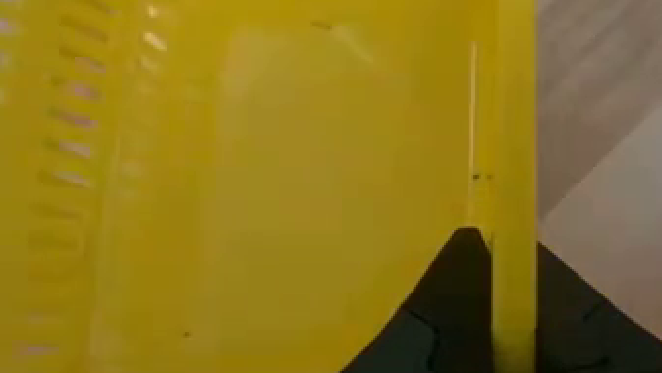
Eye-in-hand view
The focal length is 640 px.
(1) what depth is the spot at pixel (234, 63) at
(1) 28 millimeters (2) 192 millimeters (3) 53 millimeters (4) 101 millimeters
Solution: 2
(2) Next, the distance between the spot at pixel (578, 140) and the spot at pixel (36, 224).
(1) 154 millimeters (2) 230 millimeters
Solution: 1
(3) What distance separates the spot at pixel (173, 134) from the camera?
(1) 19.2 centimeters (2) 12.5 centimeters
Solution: 1
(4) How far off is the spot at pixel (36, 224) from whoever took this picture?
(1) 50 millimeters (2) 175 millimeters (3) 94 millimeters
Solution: 2
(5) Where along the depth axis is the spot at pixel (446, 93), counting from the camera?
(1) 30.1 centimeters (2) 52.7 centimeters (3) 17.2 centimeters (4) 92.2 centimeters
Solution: 3
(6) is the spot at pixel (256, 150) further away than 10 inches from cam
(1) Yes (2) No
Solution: 2
